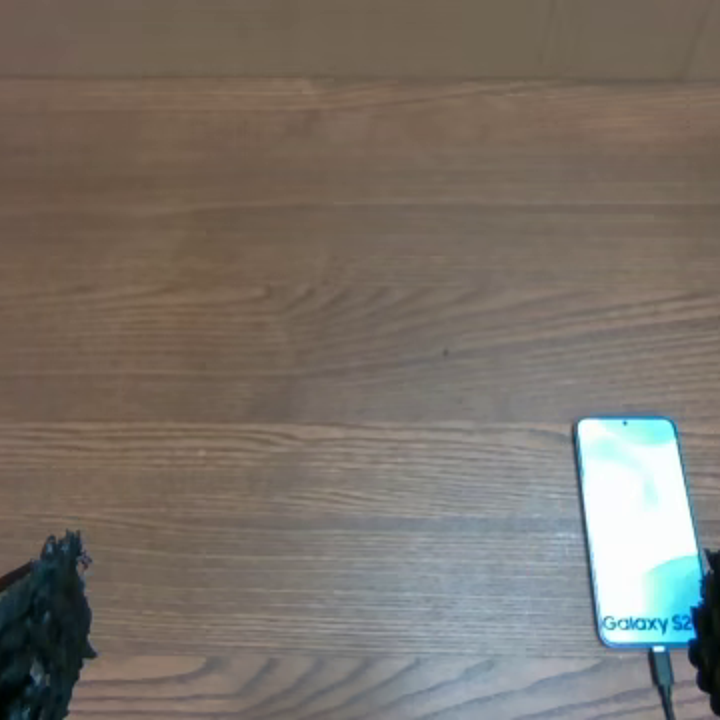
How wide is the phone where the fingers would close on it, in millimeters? 77 mm.
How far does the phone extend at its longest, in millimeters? 154 mm.
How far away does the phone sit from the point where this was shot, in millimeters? 452 mm.
